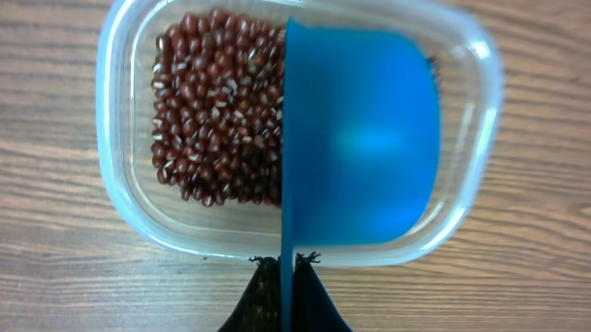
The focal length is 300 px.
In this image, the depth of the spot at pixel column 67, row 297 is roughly 202 mm.
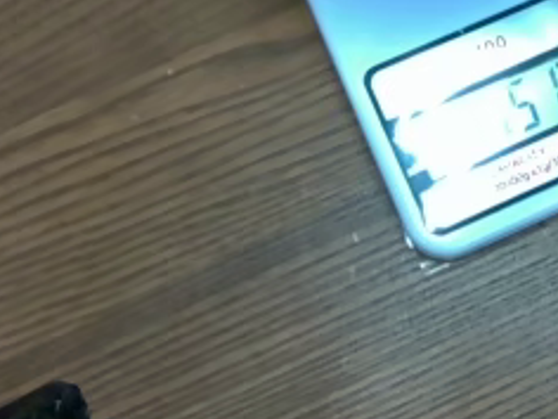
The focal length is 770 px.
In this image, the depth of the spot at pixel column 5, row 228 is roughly 278 mm.
